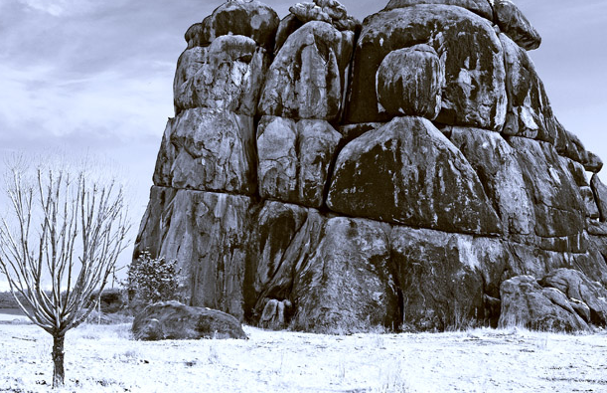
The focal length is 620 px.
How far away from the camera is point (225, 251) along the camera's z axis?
2709cm

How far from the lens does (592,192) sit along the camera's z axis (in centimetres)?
3672

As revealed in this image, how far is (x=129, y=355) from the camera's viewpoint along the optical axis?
12.7 m

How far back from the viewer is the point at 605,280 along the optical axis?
95.6 feet

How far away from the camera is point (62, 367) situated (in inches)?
379

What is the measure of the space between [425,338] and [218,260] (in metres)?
10.8

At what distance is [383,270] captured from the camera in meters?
23.5

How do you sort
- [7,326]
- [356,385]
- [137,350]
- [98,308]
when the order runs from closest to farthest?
[356,385] → [137,350] → [7,326] → [98,308]

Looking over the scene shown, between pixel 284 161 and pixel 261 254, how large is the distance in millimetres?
4113

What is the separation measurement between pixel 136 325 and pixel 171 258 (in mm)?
8516

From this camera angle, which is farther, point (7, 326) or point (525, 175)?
point (525, 175)

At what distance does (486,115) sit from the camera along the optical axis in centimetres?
2728

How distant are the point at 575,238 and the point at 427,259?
898 centimetres

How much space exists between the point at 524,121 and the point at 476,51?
13.8ft

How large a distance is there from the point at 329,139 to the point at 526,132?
373 inches

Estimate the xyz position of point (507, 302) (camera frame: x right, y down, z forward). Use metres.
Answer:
(7.57, 3.95, 22.84)

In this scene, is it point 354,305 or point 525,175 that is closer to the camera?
point 354,305

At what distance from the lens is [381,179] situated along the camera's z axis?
24.6 metres

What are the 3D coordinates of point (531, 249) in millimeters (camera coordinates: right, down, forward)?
(9539, 2207, 25763)

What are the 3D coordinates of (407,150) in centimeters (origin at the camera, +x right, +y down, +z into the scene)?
(417, -183, 2475)

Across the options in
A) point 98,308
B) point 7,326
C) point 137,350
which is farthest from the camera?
point 98,308

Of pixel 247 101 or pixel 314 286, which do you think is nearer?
pixel 314 286

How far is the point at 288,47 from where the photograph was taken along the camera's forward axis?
28.8 m
